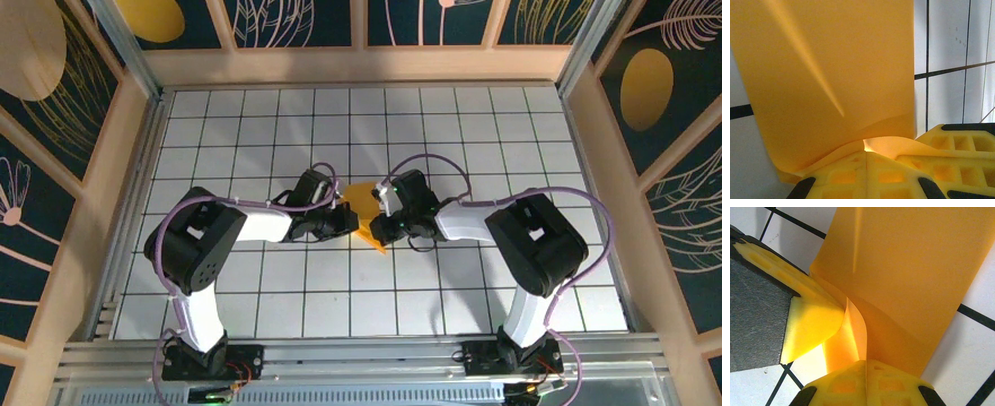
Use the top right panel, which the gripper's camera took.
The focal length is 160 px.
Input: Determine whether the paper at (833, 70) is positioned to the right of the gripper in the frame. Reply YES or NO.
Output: NO
